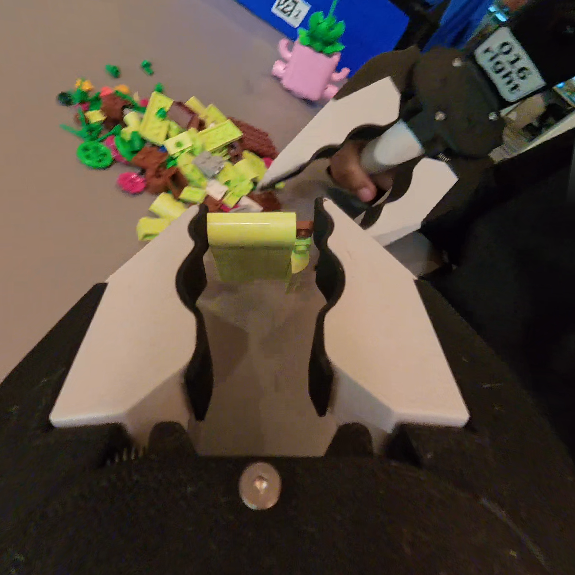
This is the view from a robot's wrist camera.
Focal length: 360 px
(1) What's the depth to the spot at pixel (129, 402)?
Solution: 6.6 cm
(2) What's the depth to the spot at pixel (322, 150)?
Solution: 18.0 cm
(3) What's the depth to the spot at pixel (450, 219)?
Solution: 36.1 cm
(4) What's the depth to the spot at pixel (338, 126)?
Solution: 18.3 cm
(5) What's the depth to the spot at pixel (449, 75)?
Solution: 20.7 cm
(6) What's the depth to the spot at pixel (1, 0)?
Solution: 20.4 cm
